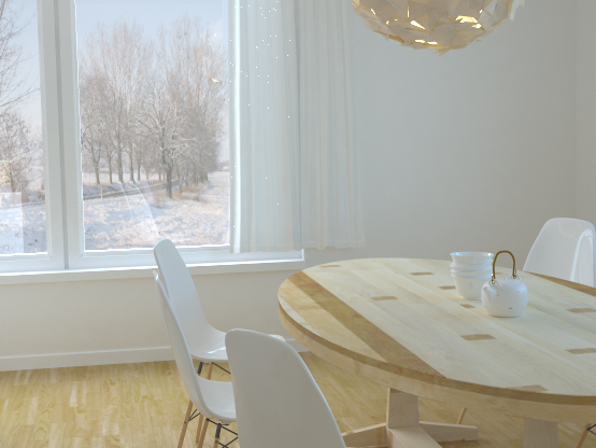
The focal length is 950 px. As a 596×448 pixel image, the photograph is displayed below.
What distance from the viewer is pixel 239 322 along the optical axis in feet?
18.2

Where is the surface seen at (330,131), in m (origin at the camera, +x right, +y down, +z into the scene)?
(0.19, -0.53, 5.45)

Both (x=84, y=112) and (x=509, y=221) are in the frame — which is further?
(x=509, y=221)

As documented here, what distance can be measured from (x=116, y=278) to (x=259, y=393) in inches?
127

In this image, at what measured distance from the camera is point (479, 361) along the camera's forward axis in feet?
8.44

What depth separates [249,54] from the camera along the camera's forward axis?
5349 millimetres

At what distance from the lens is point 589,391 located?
2290 mm

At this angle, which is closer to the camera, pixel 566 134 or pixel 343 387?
pixel 343 387

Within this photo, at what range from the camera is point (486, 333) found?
289 centimetres

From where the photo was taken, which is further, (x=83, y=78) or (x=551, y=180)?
(x=551, y=180)

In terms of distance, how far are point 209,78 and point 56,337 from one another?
1.71 metres

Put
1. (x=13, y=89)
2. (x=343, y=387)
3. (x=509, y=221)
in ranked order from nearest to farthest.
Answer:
(x=343, y=387) < (x=13, y=89) < (x=509, y=221)

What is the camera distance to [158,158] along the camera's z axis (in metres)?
5.43

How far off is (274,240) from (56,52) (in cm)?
162

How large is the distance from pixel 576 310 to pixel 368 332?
0.75m

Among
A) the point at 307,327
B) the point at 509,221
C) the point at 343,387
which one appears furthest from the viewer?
the point at 509,221

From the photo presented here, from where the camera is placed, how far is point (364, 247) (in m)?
5.65

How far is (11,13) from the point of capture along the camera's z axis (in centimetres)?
517

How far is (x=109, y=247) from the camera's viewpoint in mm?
5426

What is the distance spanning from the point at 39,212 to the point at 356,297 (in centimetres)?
252

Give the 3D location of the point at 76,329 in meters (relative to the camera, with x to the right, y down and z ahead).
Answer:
(-1.25, 0.59, 5.34)

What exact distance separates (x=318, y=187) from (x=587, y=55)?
1781mm

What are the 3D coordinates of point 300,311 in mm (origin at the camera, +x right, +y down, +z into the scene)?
(8, 296, 3234)
